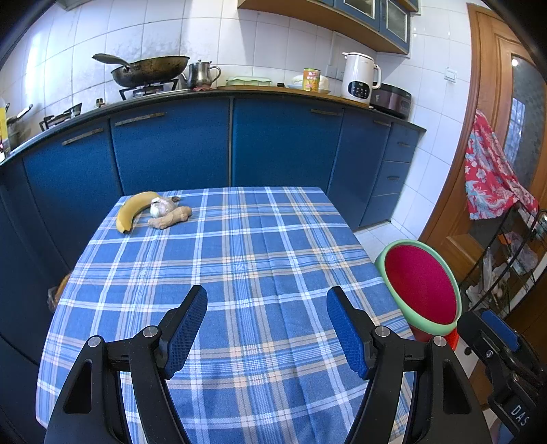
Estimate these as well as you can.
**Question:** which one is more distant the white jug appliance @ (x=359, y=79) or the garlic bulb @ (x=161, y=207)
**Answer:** white jug appliance

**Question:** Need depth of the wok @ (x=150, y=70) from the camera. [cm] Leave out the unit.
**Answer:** 47.5

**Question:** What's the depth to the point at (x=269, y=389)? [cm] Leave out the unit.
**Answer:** 18.1

